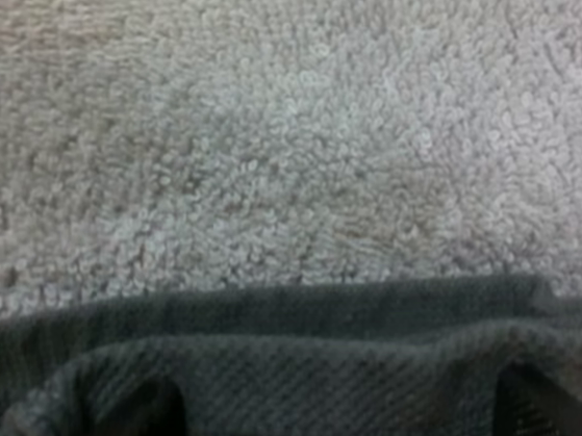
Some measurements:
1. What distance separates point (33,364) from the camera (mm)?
Looks like 108 mm.
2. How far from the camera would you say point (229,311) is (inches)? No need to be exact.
About 4 in from the camera.
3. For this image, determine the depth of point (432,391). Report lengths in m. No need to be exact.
Maybe 0.10 m.
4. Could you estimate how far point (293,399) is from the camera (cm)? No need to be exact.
Approximately 10 cm.
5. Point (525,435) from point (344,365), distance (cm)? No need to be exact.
Estimated: 3 cm.
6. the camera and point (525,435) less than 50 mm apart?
No.
